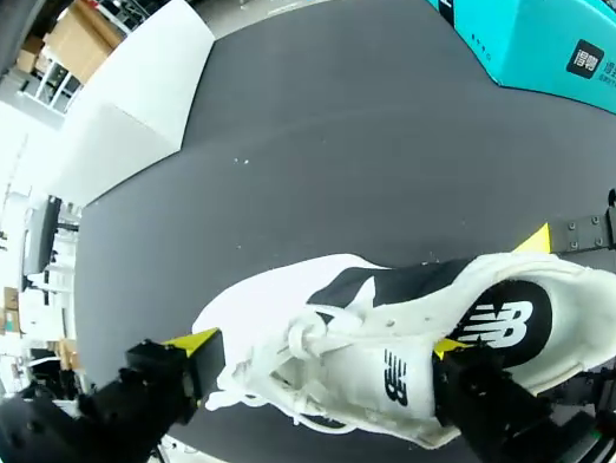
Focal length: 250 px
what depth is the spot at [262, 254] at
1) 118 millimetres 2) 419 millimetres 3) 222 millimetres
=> 3
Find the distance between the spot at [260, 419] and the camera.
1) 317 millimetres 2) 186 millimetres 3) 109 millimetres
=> 2
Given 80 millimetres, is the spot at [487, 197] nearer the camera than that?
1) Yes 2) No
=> 2
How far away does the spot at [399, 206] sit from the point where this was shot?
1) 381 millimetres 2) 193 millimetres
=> 2
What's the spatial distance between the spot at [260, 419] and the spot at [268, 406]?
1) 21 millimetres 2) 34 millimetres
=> 1
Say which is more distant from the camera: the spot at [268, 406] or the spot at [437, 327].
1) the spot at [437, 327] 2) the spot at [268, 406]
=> 2
